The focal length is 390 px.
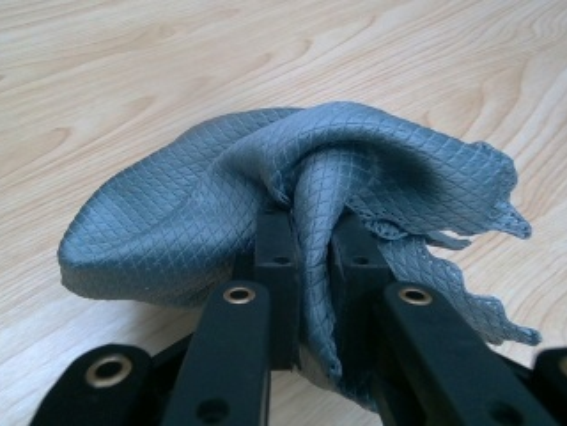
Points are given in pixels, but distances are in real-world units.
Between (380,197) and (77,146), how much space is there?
165 mm

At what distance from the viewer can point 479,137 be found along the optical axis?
0.229 m

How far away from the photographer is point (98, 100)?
21.7 cm

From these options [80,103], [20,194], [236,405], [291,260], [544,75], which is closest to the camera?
[236,405]

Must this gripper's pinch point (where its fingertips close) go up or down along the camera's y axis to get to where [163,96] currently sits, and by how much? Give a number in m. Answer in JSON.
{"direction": "up", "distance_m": 0.076}

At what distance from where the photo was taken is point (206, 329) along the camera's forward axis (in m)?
0.062

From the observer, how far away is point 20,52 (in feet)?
0.768

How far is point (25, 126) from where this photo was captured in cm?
20.0

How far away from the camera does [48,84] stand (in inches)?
8.68

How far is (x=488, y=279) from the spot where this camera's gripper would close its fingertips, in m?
0.110

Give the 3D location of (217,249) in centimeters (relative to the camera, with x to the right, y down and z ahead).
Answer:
(-1.6, 0.9, 9.3)

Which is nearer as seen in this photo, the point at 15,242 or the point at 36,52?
the point at 15,242

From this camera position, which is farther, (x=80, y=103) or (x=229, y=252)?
(x=80, y=103)

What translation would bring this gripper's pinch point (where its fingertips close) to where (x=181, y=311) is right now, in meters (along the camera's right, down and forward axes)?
(-0.046, 0.032, 0.040)

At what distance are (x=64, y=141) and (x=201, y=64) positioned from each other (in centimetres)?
9.7

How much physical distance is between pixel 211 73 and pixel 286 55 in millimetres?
53

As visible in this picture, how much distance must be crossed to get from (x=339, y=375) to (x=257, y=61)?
8.58 inches

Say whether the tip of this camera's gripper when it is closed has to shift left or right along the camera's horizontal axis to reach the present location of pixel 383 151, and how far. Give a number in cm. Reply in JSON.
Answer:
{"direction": "right", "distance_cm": 2.1}

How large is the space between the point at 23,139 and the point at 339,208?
18.5 centimetres

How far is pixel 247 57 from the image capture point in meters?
0.252

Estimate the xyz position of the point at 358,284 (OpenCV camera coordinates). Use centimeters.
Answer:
(1.5, 1.4, 7.7)

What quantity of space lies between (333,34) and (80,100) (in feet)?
0.579

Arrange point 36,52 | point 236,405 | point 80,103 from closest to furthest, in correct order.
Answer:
point 236,405, point 80,103, point 36,52

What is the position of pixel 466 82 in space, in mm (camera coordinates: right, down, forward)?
(121, -86, 259)

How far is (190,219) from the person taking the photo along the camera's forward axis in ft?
0.313

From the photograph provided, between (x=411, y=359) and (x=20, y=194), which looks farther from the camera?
(x=20, y=194)

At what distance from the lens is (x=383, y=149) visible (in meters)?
0.097
